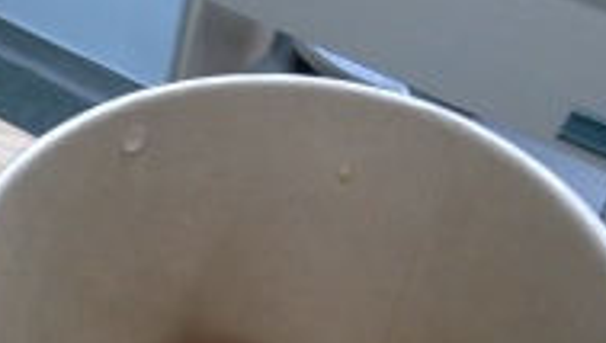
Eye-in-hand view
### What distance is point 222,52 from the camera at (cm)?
181.3cm

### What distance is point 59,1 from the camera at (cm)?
167.4cm

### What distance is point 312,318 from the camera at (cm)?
13.2cm

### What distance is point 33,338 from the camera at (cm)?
8.5cm

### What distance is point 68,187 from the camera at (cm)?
8.8cm

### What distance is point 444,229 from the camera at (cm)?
10.4cm

